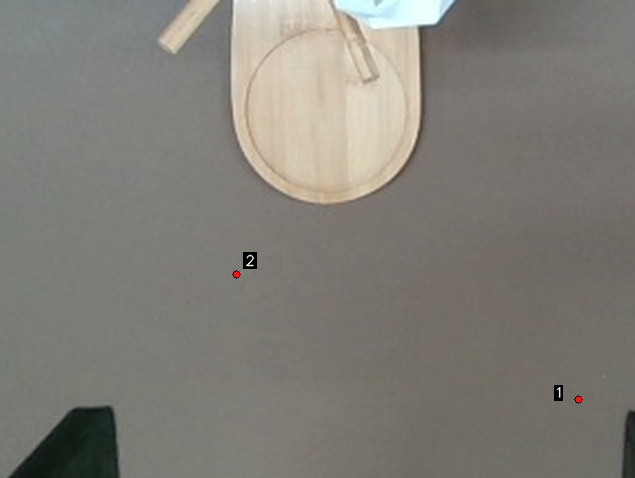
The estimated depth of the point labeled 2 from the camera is 670 mm.
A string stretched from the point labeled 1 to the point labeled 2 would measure 283 mm.
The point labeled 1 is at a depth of 673 mm.
